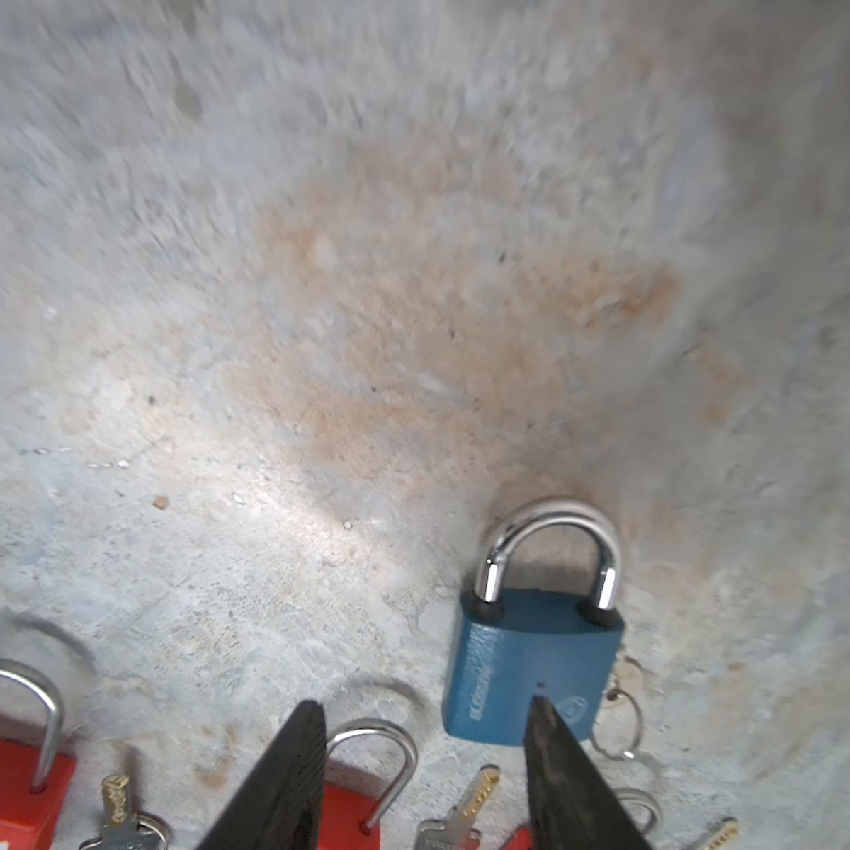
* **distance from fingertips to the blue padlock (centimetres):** 4.4
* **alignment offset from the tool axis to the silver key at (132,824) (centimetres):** 9.1 left / 8.5 down
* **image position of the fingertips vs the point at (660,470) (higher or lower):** lower
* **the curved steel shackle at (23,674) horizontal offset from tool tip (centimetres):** 9.9 left
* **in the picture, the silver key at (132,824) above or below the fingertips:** below
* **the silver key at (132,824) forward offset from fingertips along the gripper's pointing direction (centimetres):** 3.0
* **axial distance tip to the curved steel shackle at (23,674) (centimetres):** 2.6
